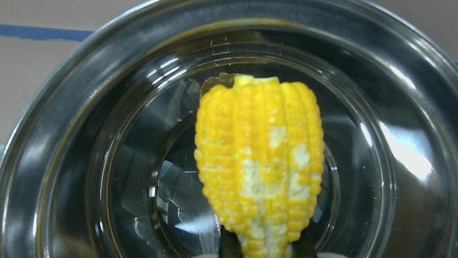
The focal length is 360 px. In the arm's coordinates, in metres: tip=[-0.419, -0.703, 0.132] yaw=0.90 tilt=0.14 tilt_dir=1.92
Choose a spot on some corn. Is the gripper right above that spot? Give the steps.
Corn: pixel (260, 156)
Going straight down, the gripper lands at: (260, 239)
Error right in the picture ≈ -0.005 m
Error up in the picture ≈ 0.041 m
Picture right, in the arm's axes = (cos(yaw), sin(yaw)) = (cos(0.90), sin(0.90)) = (0.622, 0.783)
Picture up, in the arm's axes = (-sin(yaw), cos(yaw)) = (-0.783, 0.622)
Move = error right * picture right + error up * picture up = -0.005 * (0.622, 0.783) + 0.041 * (-0.783, 0.622) = (-0.035, 0.022) m
Goal = tip + move = (-0.419, -0.703) + (-0.035, 0.022) = (-0.454, -0.681) m
Distance to move = sqrt((-0.035)^2 + 0.022^2) = 0.041 m
Lined up (within 0.02 m)? 0.041 >= 0.02, so no
